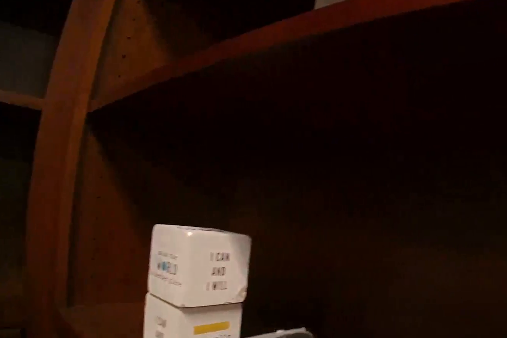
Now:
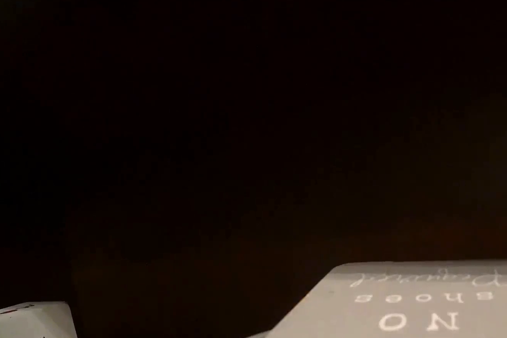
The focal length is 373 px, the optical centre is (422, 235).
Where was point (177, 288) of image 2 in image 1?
[312, 253]
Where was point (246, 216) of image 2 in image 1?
[378, 216]
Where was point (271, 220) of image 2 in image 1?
[395, 224]
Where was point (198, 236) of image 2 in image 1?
[339, 220]
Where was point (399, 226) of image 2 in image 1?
[484, 253]
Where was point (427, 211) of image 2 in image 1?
out of view
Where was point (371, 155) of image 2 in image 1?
[478, 197]
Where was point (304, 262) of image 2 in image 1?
[409, 260]
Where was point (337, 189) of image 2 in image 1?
[448, 214]
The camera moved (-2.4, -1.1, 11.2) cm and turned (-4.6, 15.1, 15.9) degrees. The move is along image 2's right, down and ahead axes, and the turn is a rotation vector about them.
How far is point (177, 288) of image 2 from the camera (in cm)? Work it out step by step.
Match in image 1: (312, 253)
Lens distortion: too large to triangulate
Depth: about 41.8 cm
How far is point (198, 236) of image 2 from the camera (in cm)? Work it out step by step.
Match in image 1: (339, 220)
Lens distortion: too large to triangulate
Depth: about 39.8 cm
